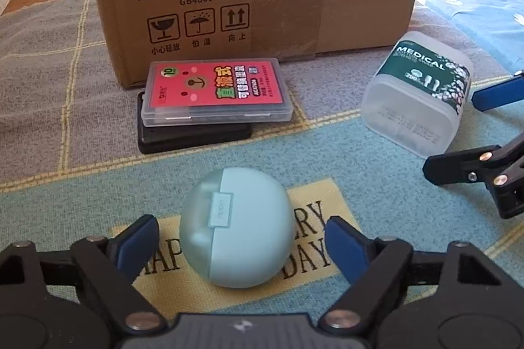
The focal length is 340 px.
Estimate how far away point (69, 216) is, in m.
0.163
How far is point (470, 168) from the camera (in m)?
0.148
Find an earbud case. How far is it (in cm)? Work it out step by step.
Location: (240, 229)
Edges: (179, 224), (295, 232)
Span in the image = sqrt((295 - 179)^2 + (232 - 224)^2) = 116 px
True span ≈ 5.0 cm
Depth = focal length * true span / span in the image = 340 * 5.0 / 116 = 14.7 cm
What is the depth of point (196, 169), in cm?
18.8
